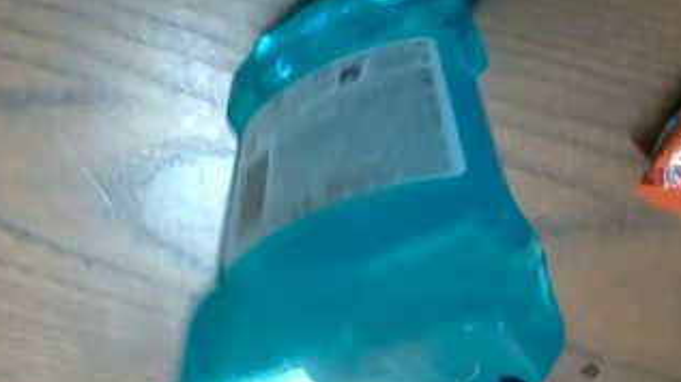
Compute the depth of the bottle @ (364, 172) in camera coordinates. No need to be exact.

6 inches

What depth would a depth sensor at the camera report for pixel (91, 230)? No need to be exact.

11 inches

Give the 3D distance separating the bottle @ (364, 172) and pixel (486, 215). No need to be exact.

1 inch

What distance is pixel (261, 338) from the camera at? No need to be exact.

5 inches

